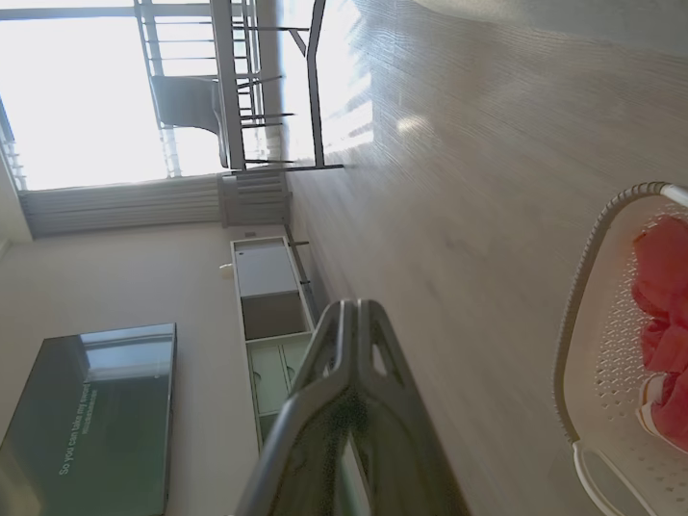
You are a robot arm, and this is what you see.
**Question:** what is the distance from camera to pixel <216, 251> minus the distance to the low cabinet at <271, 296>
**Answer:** 1.00 meters.

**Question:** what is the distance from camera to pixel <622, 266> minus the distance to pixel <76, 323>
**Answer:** -2.44 meters.

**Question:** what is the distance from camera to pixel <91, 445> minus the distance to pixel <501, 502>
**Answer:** 1.11 meters.

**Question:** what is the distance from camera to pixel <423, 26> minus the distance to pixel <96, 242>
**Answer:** -2.52 meters.

